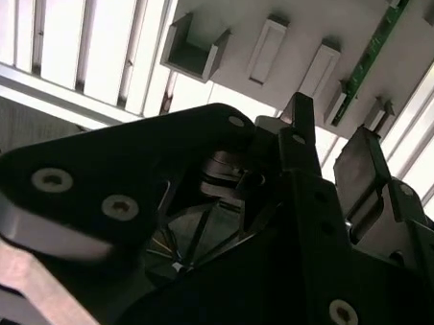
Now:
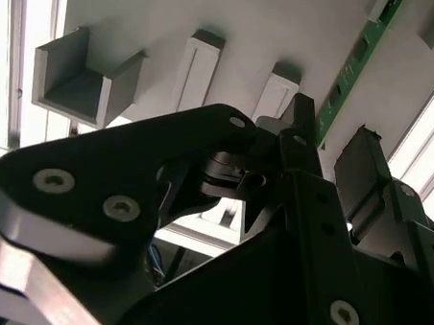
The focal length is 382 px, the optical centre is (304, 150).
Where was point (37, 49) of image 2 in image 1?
[171, 25]
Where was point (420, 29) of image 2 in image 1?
[423, 14]
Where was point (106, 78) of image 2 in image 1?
[214, 45]
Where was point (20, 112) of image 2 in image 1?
[126, 79]
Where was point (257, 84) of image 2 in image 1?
[309, 54]
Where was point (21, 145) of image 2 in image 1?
[127, 103]
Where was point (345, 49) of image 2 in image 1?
[372, 28]
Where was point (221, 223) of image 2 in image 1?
hidden
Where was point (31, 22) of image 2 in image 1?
[149, 10]
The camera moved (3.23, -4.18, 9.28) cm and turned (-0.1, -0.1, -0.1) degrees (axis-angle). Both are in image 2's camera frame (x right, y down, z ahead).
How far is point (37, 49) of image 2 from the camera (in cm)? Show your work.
Same point in image 1: (171, 25)
Lens distortion: too large to triangulate
Depth by eye ≈ 18.2 cm
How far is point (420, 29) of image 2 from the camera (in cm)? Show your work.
Same point in image 1: (423, 14)
Lens distortion: small
Corrected for the turn = (423, 14) rotated by (0.1, 0.1, 0.1) degrees = (424, 13)
Parallax in y = 13 − 29 = -16 px
Pixels from centre = 13 − 150 = -137 px
Depth = (focal length × move down − pixels from centre × move ahead) / parallax = (382 × (-4.18) − (-137) × 9.28) / (-16) = (-1596.76 − (-1271.36)) / (-16) = -325.4 / (-16) = 20.3 cm
